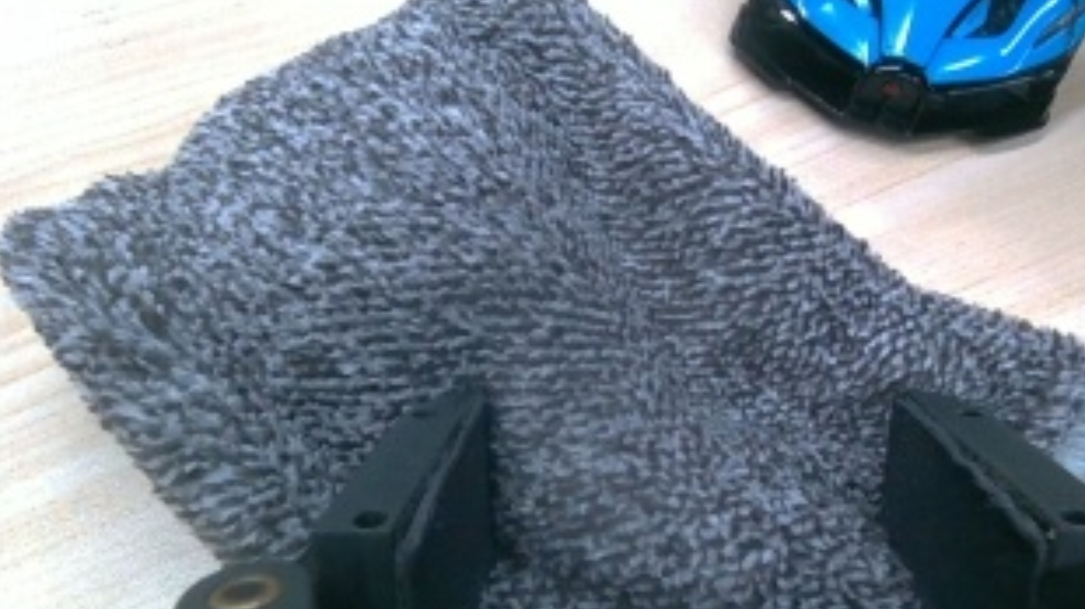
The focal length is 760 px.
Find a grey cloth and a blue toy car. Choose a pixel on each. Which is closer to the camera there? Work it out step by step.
Grey cloth: at (460, 204), depth ≈ 9.9 cm
Blue toy car: at (911, 54), depth ≈ 14.3 cm
Comparison: 9.9 < 14.3
Closer: grey cloth
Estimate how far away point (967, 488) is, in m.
0.077
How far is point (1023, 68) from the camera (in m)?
0.145
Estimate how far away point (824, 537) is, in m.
0.091
